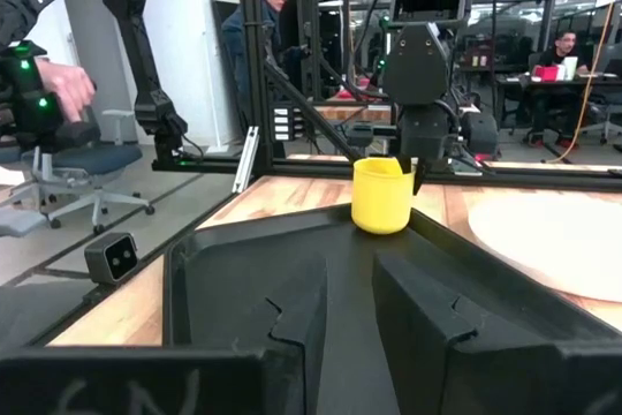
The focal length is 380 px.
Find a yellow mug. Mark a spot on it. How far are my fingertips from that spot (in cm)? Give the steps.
Where the fingertips would meet: pixel (359, 271), depth ≈ 10.9 cm
Yellow mug: pixel (384, 186), depth ≈ 50.1 cm
Ahead = object depth − fingertip depth = 50.1 − 10.9 = 39.2 cm
Right of the fingertips ≈ 7.1 cm
Down from the fingertips ≈ -4.7 cm
Distance = √(ahead² + right² + down²) = √(39.2² + 7.1² + (-4.7)²) = 40.1 cm
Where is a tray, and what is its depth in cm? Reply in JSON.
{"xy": [233, 261], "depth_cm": 47.0}
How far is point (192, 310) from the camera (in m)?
0.381
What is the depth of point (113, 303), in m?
0.394
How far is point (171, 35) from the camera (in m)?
3.766
